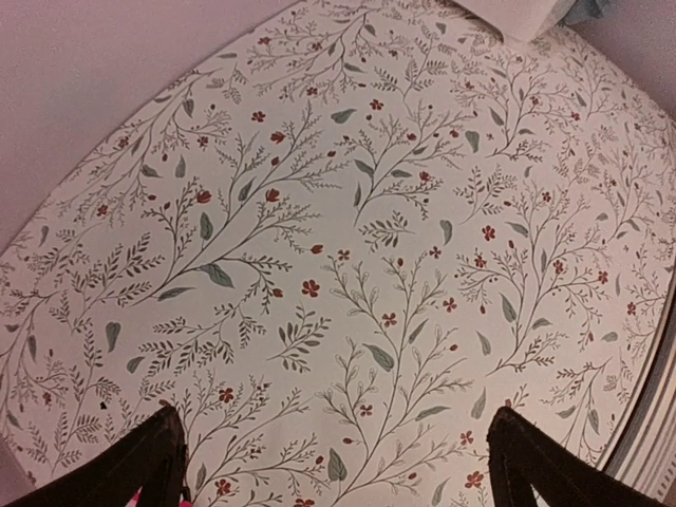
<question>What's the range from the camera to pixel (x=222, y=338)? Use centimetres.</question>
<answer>31.6</answer>
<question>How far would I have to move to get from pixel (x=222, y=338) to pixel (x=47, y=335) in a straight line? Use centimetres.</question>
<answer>21.4</answer>
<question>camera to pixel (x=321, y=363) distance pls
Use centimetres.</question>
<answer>31.4</answer>
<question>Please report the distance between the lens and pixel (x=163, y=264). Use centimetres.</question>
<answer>33.6</answer>
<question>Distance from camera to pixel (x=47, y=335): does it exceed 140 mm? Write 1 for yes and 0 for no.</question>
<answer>1</answer>
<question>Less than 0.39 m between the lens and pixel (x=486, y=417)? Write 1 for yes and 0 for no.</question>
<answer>1</answer>
